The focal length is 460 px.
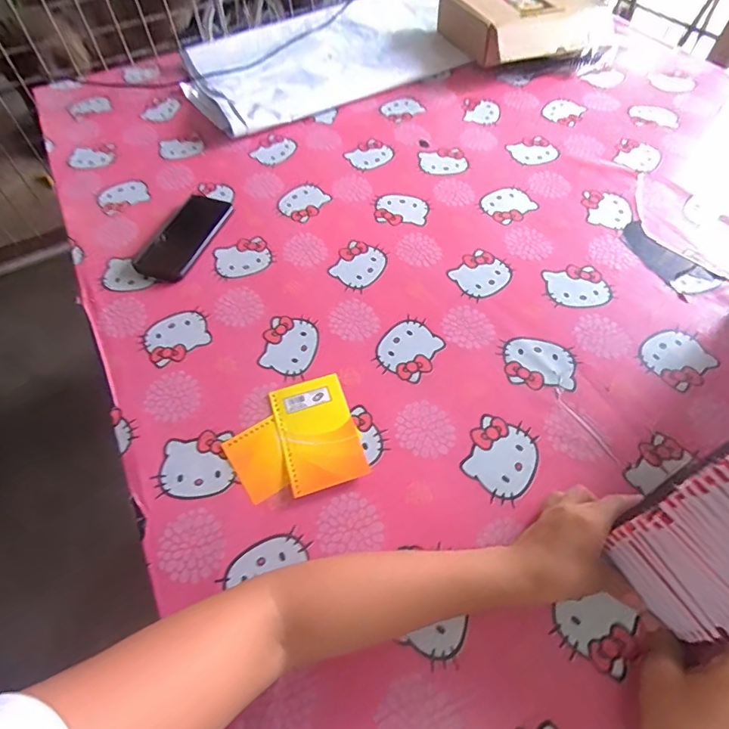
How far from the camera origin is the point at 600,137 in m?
0.79

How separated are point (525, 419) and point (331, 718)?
0.33 metres

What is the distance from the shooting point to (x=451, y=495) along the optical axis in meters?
0.46

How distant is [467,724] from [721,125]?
3.227ft

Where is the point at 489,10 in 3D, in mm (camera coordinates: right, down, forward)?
(237, -672, 867)

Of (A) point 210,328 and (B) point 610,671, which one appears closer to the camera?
(B) point 610,671

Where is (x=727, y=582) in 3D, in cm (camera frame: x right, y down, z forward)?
(23.6, 14.2, 29.7)

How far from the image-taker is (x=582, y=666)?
37.9 centimetres

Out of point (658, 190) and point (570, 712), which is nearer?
point (570, 712)

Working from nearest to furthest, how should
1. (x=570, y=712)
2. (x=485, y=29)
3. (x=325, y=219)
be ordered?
1. (x=570, y=712)
2. (x=325, y=219)
3. (x=485, y=29)

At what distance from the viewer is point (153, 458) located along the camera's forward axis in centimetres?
48.3

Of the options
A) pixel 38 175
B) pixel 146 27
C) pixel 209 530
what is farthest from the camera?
pixel 38 175

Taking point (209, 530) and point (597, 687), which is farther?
point (209, 530)

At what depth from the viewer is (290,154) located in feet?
2.59

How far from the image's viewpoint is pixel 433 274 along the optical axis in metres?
0.62

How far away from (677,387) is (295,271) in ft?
1.61

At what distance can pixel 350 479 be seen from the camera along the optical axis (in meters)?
0.47

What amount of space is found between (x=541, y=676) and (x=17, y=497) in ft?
5.78

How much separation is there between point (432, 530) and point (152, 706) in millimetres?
267

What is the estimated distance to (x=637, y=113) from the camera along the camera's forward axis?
2.710ft

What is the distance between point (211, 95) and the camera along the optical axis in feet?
2.81

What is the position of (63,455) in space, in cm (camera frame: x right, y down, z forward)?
(-103.9, 31.5, 157.9)

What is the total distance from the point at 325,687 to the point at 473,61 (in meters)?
1.06
